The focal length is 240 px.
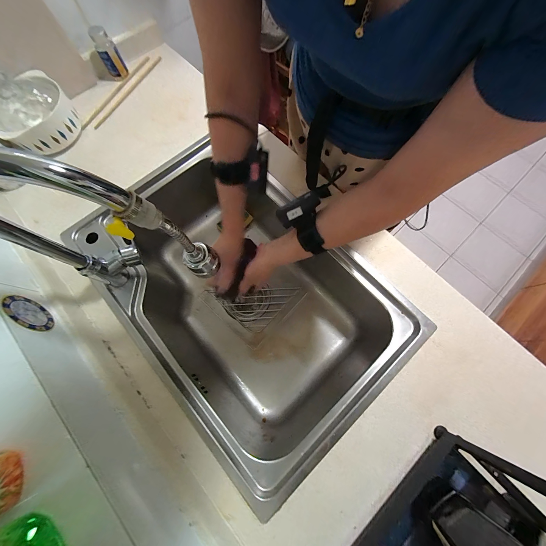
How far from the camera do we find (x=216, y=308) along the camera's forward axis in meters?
0.667

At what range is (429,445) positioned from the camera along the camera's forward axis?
40.6cm

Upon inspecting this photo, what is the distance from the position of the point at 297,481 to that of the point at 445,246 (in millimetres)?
1411

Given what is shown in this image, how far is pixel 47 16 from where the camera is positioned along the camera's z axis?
0.537 meters

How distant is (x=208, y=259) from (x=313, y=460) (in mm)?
378

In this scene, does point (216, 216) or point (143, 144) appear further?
point (216, 216)

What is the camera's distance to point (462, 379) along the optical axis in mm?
437

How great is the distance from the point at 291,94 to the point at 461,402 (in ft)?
2.148

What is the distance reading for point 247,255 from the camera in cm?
47.0

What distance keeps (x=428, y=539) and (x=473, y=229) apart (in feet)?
4.893

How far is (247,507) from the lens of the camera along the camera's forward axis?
381mm

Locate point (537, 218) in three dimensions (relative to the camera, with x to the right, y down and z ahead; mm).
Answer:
(1478, -306, 1321)

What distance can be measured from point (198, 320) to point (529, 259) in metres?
1.658

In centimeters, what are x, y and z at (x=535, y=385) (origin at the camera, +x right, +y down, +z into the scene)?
(47.3, 20.3, 42.7)

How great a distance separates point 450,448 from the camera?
1.211 feet

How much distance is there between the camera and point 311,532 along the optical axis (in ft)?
1.229

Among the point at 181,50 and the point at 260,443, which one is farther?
the point at 181,50

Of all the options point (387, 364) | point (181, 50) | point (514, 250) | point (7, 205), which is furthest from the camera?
point (514, 250)

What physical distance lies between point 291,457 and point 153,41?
3.919ft

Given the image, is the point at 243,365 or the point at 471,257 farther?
the point at 471,257

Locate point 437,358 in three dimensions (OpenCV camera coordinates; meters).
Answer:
(0.309, 0.160, 0.445)

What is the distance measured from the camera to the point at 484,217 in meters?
1.369

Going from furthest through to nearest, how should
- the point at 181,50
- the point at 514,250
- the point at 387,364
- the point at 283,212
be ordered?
1. the point at 514,250
2. the point at 181,50
3. the point at 387,364
4. the point at 283,212
